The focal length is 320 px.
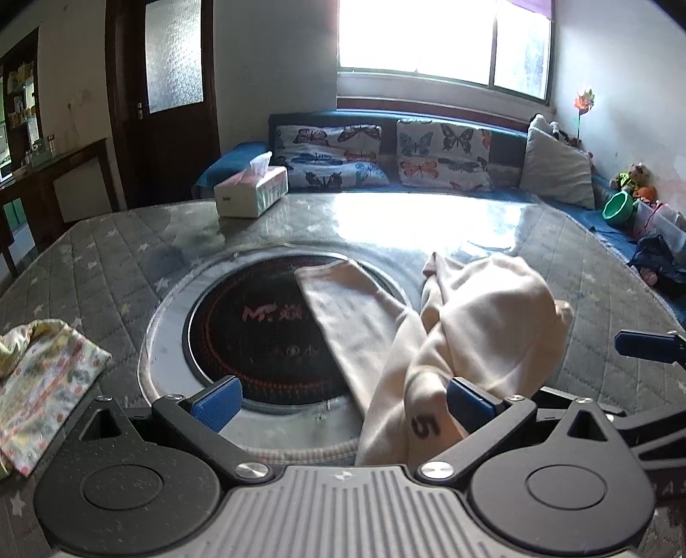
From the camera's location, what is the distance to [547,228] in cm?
53.0

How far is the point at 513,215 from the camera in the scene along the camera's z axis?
1.835ft

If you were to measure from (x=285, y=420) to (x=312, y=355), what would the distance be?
0.231 ft

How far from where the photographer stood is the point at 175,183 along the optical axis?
206.2cm

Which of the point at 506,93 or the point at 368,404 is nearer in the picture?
the point at 368,404

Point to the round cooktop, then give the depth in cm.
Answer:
[253, 326], 30.8 cm

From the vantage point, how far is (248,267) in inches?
15.36

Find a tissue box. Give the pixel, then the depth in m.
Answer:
(251, 193), 0.475 m

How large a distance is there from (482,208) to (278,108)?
5.493ft

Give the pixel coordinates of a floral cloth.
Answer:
(39,386)

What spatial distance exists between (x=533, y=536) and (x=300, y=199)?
23.37 inches

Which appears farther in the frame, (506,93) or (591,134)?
(506,93)

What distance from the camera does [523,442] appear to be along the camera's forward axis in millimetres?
78

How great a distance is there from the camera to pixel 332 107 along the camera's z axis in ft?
5.694

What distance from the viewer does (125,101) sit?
5.195 feet

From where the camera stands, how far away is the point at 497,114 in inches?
84.85

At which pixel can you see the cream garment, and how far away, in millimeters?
(467,326), 218 millimeters

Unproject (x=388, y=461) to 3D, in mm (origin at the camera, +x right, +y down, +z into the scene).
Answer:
(26, 97, 176)

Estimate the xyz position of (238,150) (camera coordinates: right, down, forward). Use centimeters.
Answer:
(-58.7, -82.5, 152.0)

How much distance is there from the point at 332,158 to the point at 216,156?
2.821ft

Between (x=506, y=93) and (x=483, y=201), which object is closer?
(x=483, y=201)
